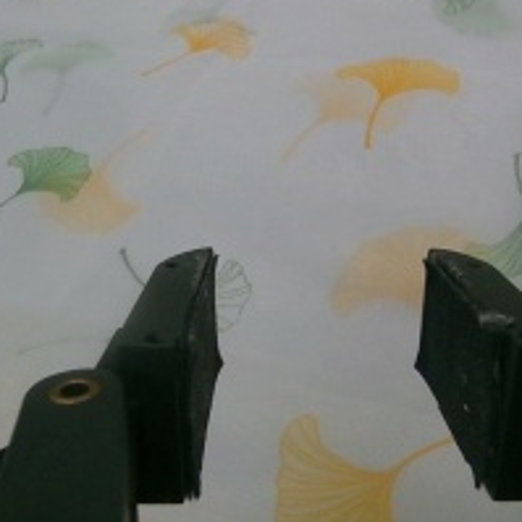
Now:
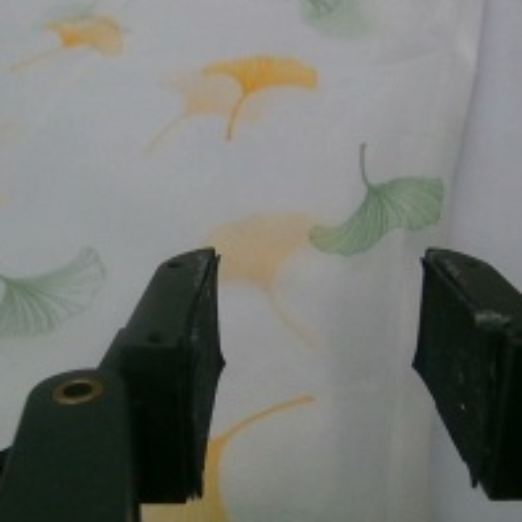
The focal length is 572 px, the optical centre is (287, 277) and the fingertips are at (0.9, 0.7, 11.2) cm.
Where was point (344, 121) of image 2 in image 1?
[495, 129]
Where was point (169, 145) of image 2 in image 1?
[306, 153]
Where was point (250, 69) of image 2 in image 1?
[385, 73]
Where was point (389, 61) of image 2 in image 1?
out of view
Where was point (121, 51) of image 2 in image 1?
[249, 54]
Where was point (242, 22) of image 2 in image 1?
[372, 21]
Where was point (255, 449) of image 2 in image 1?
[430, 485]
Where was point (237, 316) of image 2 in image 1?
[386, 336]
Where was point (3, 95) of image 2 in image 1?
[136, 102]
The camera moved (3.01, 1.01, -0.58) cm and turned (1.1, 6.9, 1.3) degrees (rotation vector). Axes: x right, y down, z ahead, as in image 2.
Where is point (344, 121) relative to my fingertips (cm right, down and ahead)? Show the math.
Same point in image 1: (495, 129)
Lens distortion: small
Corrected for the turn = (495, 129) rotated by (-1.1, -6.9, -1.3) degrees = (416, 142)
Shift in x = 416 - 344 = 72 px
Pixels from centre = 416 - 287 = 129 px
Depth = (focal length × move right - pixels from centre × move ahead) / shift = (572 × 3.01 - 129 × (-0.58)) / 72 = (1721.72 - (-74.82)) / 72 = 1796.54 / 72 = 25.0 cm
Right of the camera = (x - centre x) × depth / focal length = (344 - 287) × 25.0 / 572 = 2.5 cm
Down from the camera = (y - centre y) × depth / focal length = (121 - 277) × 25.0 / 572 = -6.8 cm
From the fingertips = (right, down, depth) - fingertips = (2.5, -6.8, 25.0) - (0.9, 0.7, 11.2) = (1.6, -7.5, 13.8) cm
Between the fingers? no
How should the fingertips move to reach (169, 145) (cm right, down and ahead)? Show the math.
Same point in image 1: (306, 153)
Lens distortion: small
Corrected for the turn = (306, 153) rotated by (-1.1, -6.9, -1.3) degrees = (234, 164)
Shift in x = 234 - 169 = 65 px
Pixels from centre = 234 - 287 = -53 px
Depth = (focal length × move right - pixels from centre × move ahead) / shift = (572 × 3.01 - (-53) × (-0.58)) / 65 = (1721.72 - 30.74) / 65 = 1690.98 / 65 = 26.0 cm
Right of the camera = (x - centre x) × depth / focal length = (169 - 287) × 26.0 / 572 = -5.4 cm
Down from the camera = (y - centre y) × depth / focal length = (145 - 277) × 26.0 / 572 = -6.0 cm
From the fingertips = (right, down, depth) - fingertips = (-5.4, -6.0, 26.0) - (0.9, 0.7, 11.2) = (-6.3, -6.7, 14.8) cm
Between the fingers? no
